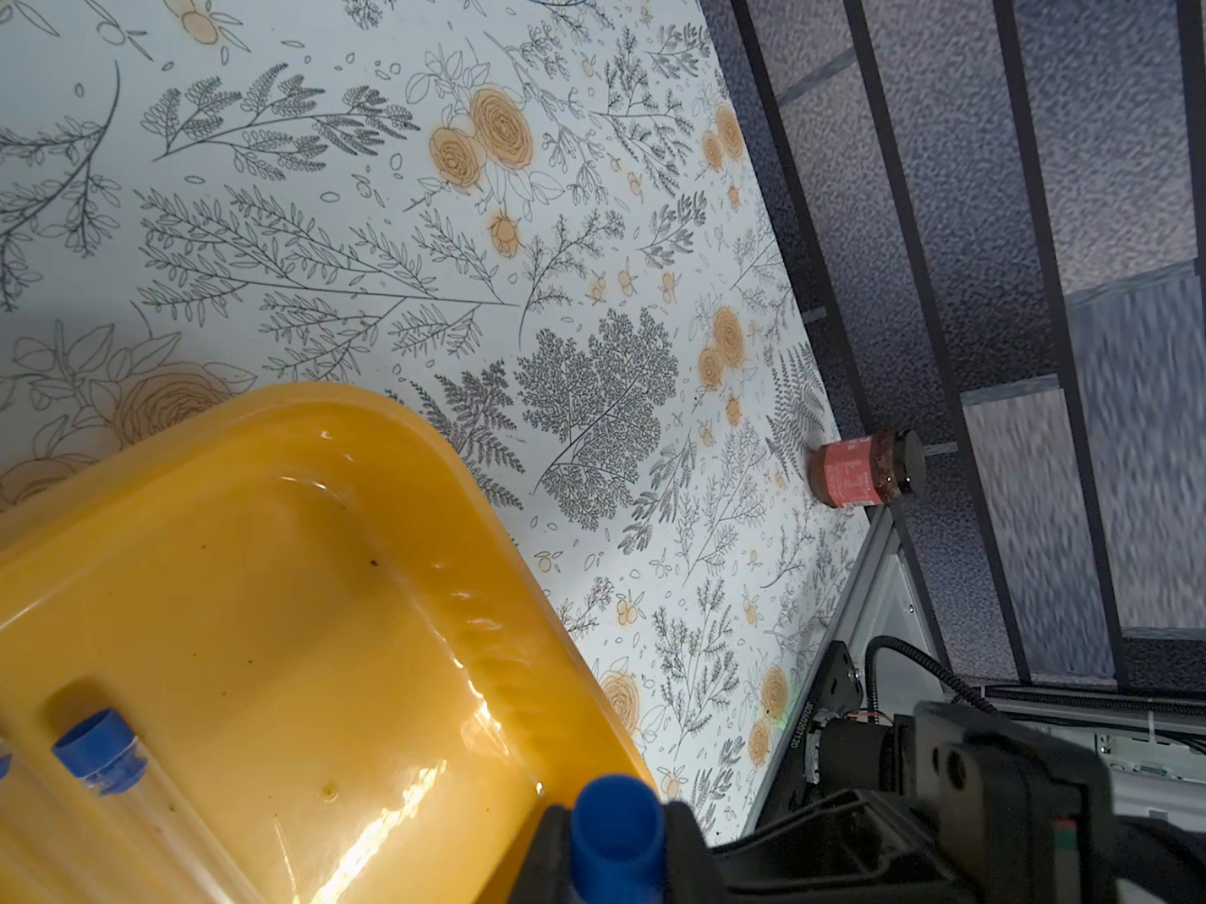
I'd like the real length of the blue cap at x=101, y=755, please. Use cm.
Around 2.2 cm, longest side.
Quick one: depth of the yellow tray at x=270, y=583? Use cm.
It's about 20.4 cm away.
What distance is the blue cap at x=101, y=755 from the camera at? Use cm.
Depth: 16.0 cm.
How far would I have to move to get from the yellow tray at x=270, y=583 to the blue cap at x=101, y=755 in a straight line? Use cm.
It comes to 6.3 cm.
